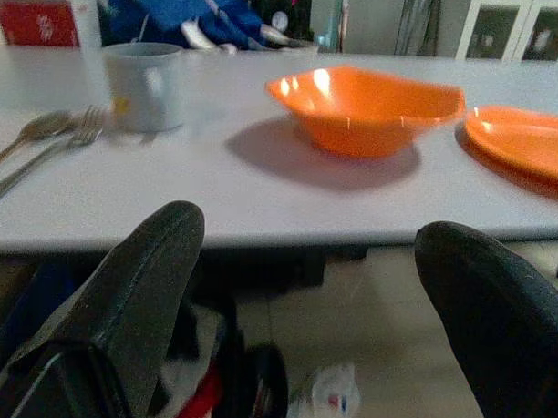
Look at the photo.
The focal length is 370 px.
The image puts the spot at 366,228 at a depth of 253 millimetres.
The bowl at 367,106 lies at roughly 404 millimetres from the camera.
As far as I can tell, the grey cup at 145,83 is 353 millimetres from the camera.
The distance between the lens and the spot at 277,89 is 366 millimetres.
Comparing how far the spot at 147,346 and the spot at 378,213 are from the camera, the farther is the spot at 378,213.
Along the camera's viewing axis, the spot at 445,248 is 87 millimetres out.
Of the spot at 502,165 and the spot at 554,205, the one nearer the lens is the spot at 554,205.
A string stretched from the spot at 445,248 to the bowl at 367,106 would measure 344 millimetres.
